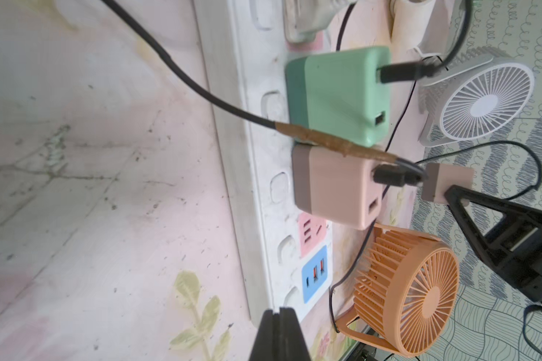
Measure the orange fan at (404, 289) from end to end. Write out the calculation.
Actual size ≈ 14.3 cm
Edges: (381, 348), (427, 233)
Apparent size = √((427 - 381)² + (348 - 233)²) = 124 px
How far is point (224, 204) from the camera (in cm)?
15.1
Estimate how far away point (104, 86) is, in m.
0.096
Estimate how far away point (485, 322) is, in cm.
53.6
